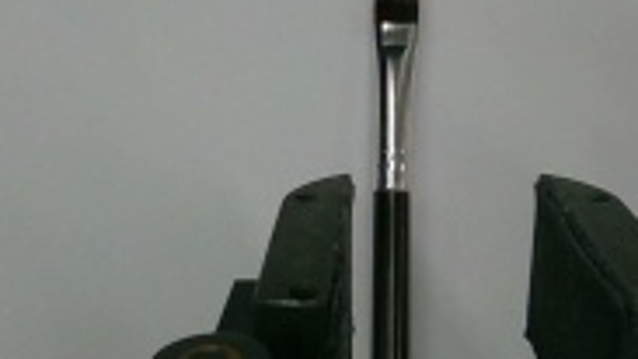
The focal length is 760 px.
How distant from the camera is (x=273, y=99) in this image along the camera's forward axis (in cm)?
16.9

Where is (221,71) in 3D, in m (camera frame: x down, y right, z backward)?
(-0.024, -0.021, -0.172)

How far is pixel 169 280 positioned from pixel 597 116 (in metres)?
0.097

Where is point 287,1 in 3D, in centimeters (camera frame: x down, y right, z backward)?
(-4.1, -0.7, -17.7)

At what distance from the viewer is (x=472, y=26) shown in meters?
0.171

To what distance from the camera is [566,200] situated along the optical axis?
8.6 centimetres

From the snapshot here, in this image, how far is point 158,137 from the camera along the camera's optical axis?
168mm

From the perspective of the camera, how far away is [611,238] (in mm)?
79

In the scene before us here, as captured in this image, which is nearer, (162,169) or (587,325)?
(587,325)

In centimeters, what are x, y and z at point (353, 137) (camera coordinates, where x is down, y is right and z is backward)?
(-0.9, 0.8, -16.4)

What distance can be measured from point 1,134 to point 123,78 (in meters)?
0.029

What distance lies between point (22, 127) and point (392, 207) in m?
0.083

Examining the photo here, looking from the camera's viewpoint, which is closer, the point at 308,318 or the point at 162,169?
the point at 308,318

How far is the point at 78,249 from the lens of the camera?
161 mm

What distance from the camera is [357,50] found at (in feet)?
0.562

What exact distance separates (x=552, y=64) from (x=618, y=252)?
9.8 cm

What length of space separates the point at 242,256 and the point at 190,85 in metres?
0.042

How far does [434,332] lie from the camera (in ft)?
0.486

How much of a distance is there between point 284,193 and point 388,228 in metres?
0.023

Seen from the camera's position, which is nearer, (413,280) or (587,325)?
(587,325)

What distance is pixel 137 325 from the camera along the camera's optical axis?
0.505 ft
